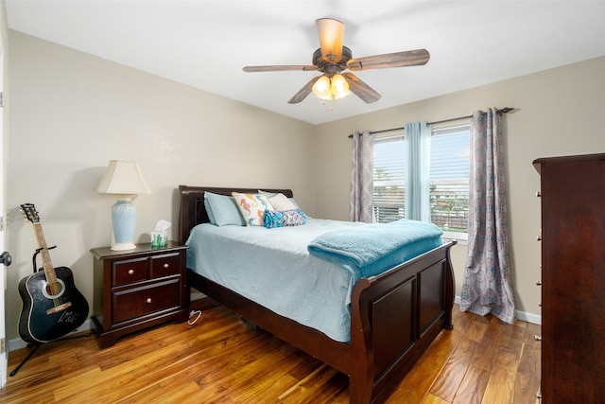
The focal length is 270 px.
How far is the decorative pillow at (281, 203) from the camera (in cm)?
319.5
